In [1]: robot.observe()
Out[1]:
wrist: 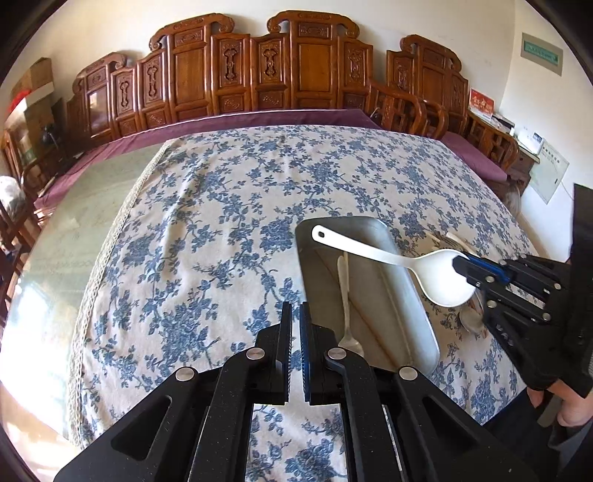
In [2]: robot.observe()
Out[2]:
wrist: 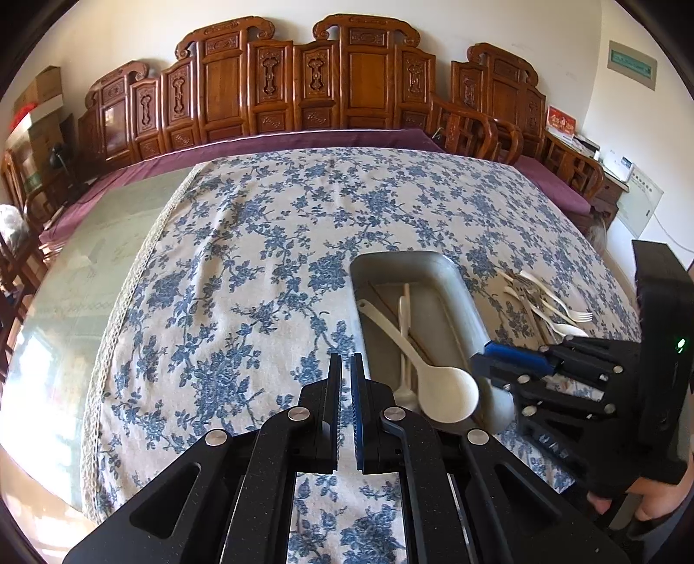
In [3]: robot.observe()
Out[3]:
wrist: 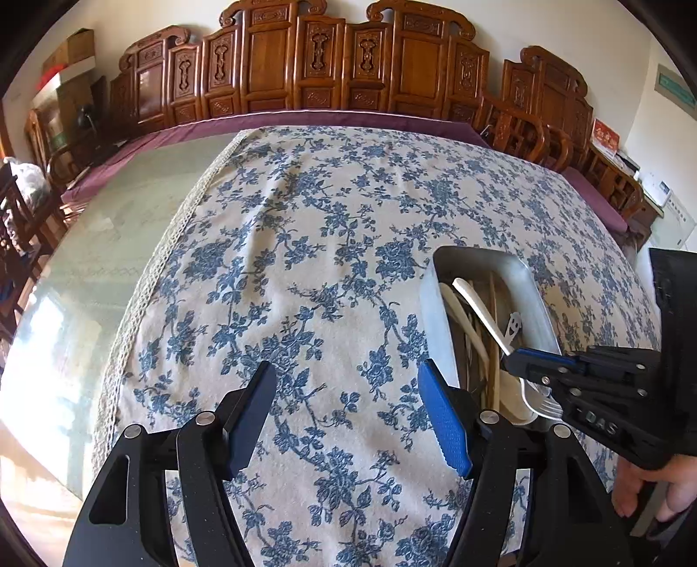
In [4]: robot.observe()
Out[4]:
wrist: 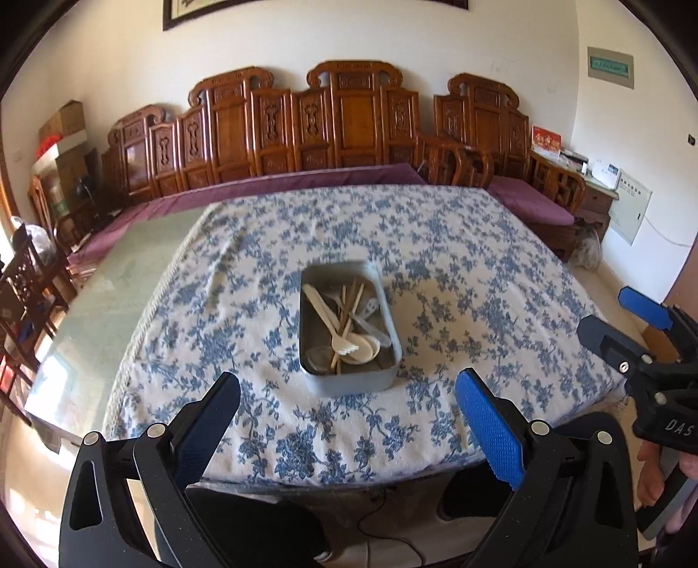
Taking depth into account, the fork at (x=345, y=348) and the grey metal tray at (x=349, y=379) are 2.2 inches apart.
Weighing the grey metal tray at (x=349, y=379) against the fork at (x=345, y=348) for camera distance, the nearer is the grey metal tray.
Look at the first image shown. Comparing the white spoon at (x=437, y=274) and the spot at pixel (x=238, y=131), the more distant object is the spot at pixel (x=238, y=131).
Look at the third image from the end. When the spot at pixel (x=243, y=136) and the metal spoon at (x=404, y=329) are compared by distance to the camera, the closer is the metal spoon at (x=404, y=329).
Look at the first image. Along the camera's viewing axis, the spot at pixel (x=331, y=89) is 41.7 inches out.
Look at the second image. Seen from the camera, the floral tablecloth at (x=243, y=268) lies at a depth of 13.6 inches.
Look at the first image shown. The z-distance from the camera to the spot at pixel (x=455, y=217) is 15.5 inches.
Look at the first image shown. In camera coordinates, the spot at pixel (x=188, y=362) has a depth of 8.3 inches.
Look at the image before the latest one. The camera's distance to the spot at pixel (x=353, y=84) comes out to 37.6 inches.
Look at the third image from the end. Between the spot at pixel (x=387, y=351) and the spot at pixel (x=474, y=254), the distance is 9.1 inches.
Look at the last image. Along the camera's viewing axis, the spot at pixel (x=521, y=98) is 44.8 inches out.
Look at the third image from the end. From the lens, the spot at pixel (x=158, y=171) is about 34.0 inches away.
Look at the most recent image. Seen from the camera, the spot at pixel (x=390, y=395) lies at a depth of 13.0 inches.
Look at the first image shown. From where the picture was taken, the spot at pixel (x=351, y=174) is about 18.0 inches away.
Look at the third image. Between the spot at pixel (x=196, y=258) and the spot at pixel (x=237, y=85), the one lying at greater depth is the spot at pixel (x=237, y=85).
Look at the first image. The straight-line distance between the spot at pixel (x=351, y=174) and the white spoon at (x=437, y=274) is 12.8 inches.
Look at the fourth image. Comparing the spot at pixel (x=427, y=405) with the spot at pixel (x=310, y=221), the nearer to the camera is the spot at pixel (x=427, y=405).
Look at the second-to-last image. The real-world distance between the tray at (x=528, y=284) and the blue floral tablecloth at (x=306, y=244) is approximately 10.5 inches.
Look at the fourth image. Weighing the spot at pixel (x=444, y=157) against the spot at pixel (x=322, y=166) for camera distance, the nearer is the spot at pixel (x=444, y=157).
